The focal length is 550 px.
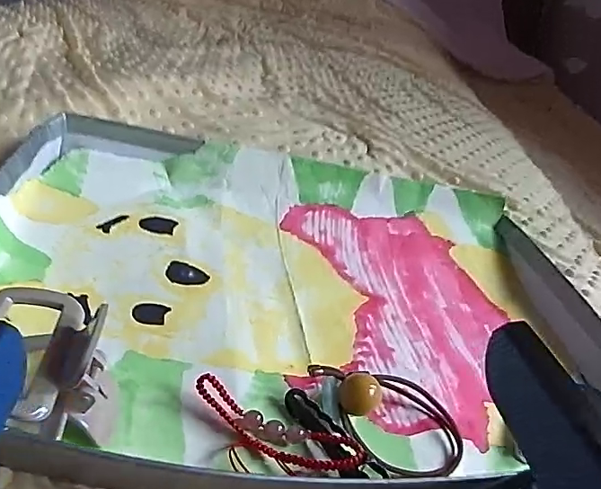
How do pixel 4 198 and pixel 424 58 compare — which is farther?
pixel 424 58

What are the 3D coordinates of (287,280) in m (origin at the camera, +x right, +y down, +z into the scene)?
(-0.007, 0.021, 0.316)

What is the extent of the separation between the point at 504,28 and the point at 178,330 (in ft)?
5.461

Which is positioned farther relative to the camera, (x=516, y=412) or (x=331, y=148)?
(x=331, y=148)

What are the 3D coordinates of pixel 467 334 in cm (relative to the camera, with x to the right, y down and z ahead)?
(10.1, 5.6, 32.4)

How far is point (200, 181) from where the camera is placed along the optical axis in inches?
14.30

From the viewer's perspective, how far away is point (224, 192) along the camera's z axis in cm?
36.5

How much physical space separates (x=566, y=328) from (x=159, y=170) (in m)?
0.293

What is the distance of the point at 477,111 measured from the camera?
0.823 metres

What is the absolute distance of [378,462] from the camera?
0.212 m

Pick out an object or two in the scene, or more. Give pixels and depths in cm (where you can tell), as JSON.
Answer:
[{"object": "yellow bead", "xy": [360, 392], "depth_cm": 22.4}, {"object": "grey tray", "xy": [562, 306], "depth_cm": 34.9}, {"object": "red bead bracelet", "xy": [257, 419]}]

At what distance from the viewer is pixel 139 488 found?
162mm

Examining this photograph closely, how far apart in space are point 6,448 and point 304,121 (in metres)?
0.469

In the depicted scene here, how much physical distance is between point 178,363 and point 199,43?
55.3cm

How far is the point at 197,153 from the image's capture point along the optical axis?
1.199ft

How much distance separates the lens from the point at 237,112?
0.515 m

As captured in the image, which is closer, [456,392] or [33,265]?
[33,265]

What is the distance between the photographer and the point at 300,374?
252mm
